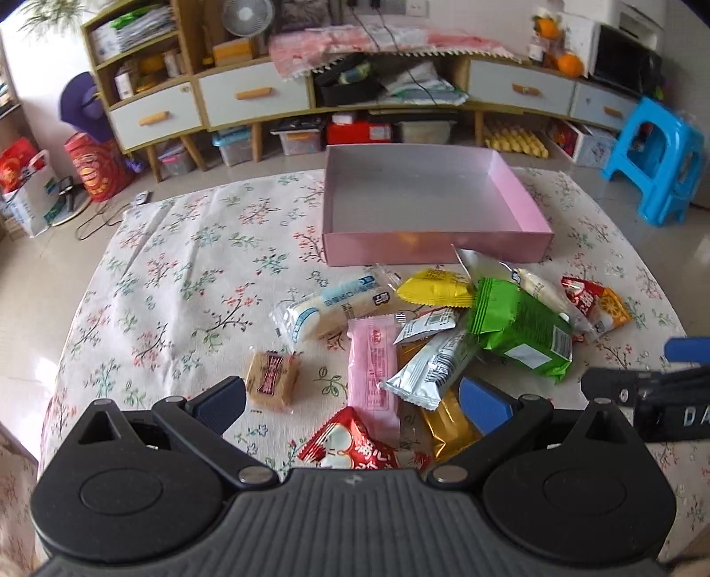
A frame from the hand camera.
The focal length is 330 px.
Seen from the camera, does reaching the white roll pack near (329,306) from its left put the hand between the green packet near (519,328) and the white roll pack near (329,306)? No.
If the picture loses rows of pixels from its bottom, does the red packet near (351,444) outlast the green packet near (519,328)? No.
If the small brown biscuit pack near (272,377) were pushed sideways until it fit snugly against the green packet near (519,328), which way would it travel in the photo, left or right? Right.
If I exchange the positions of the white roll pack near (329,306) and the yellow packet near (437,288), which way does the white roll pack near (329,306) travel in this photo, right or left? Right.
